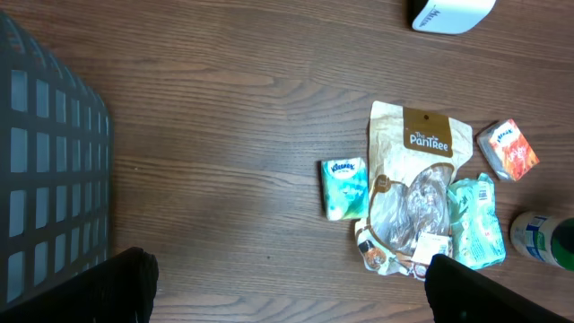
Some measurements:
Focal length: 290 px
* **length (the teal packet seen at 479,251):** 11.8 centimeters
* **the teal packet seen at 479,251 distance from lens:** 38.6 centimeters
